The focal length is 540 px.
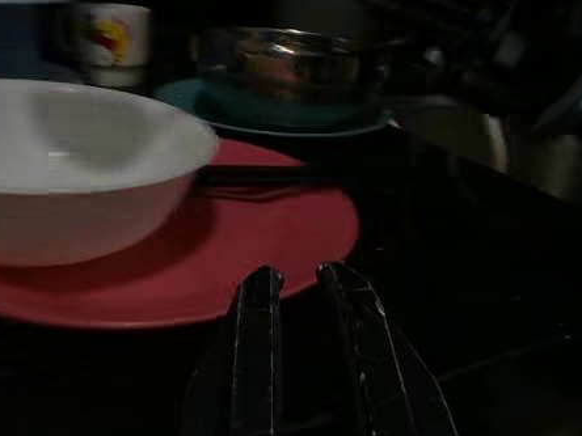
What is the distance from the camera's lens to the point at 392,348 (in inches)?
3.19

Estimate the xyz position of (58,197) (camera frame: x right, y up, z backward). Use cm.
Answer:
(-7.6, 0.7, -17.0)

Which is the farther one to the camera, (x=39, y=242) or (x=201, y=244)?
(x=201, y=244)

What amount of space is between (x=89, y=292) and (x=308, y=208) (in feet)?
0.41

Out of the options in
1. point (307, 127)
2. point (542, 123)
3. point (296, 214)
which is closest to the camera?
point (542, 123)

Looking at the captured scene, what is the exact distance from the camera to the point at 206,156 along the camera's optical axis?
0.23 meters

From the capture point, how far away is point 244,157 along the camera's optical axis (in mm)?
336

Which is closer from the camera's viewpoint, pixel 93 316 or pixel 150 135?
pixel 93 316

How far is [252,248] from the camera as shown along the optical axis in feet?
0.84

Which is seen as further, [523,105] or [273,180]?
[273,180]

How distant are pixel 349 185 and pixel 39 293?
7.83 inches

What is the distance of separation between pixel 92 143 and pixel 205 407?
0.800ft

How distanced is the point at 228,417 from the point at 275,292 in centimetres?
3.0

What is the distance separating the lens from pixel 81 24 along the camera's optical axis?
0.53 meters

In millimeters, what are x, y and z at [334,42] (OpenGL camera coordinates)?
(41, 164, -488)

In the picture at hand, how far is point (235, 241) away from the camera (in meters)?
0.26

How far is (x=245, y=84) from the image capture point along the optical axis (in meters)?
0.40

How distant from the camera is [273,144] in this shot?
40.2cm

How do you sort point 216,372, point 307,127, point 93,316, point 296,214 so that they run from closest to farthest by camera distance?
point 216,372, point 93,316, point 296,214, point 307,127

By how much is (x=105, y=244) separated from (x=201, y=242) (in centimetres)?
6.4

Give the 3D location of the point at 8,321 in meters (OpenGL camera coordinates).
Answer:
(-0.103, -0.038, -0.190)

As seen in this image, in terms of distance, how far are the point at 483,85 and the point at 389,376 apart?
7.83 inches

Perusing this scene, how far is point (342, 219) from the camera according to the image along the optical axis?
268mm
